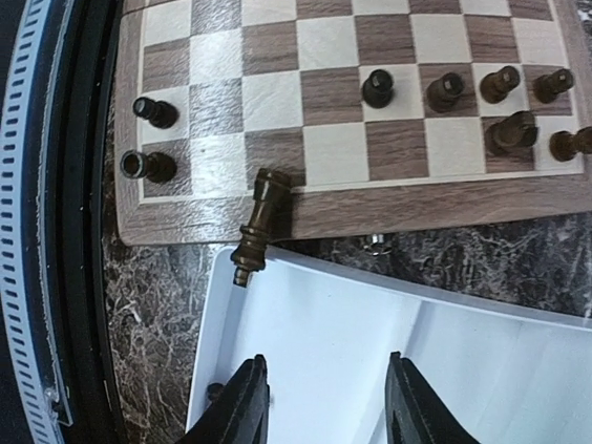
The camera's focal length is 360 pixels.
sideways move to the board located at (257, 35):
left: 3.8 cm
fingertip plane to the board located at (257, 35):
13.5 cm
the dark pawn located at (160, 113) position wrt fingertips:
left: 8.6 cm, then up: 5.1 cm, then forward: 10.7 cm
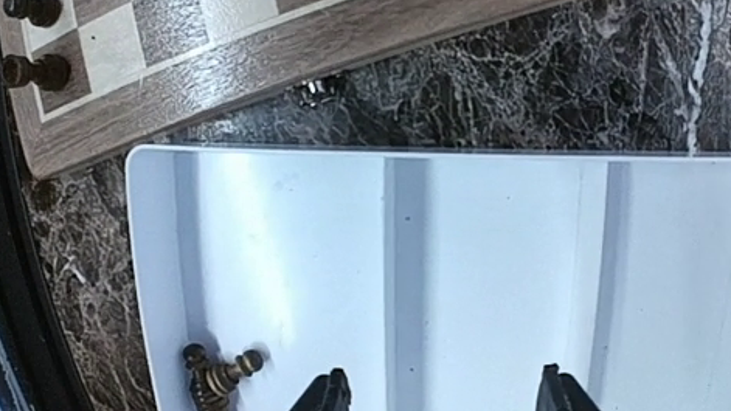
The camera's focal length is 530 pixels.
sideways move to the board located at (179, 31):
left: 10.6 cm
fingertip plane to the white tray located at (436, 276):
10.9 cm
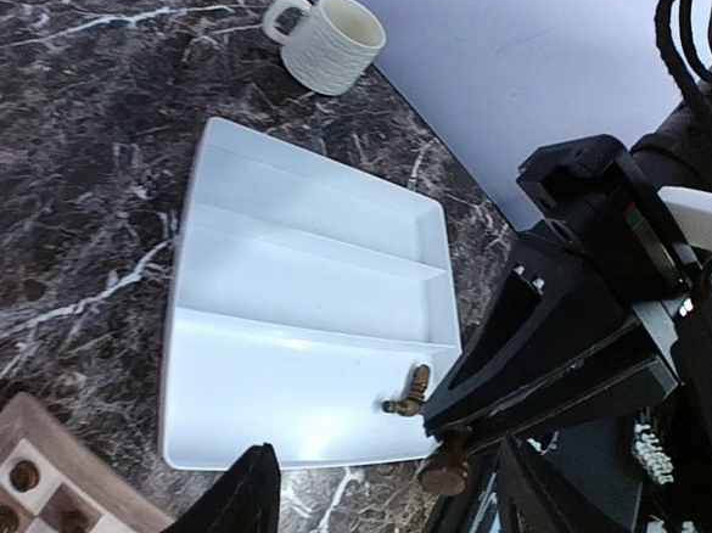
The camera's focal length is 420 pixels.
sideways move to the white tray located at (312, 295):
left: 6.1 cm
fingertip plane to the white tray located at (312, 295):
24.2 cm
